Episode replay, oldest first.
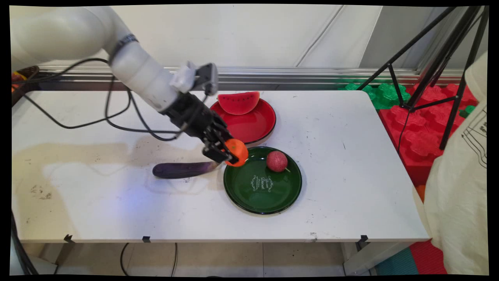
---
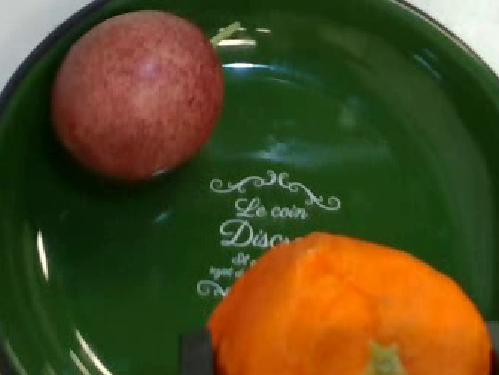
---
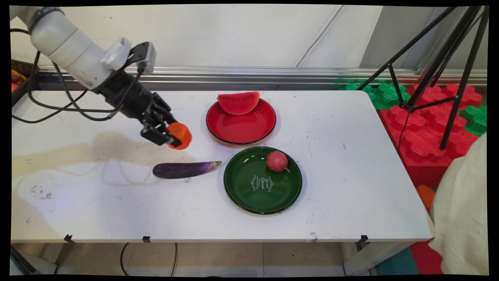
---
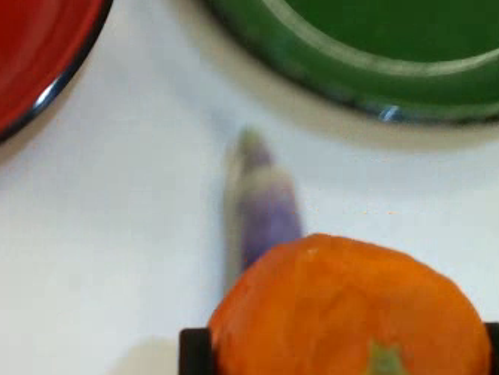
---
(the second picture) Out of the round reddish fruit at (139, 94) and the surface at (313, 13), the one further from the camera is the surface at (313, 13).
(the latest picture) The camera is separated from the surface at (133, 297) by 36 cm.
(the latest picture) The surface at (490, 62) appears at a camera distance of 40 cm.
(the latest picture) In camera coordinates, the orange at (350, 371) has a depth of 16 cm.
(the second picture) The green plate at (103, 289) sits 34 cm from the camera.
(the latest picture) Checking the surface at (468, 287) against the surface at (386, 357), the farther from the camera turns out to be the surface at (468, 287).
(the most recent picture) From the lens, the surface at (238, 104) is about 39 cm away.
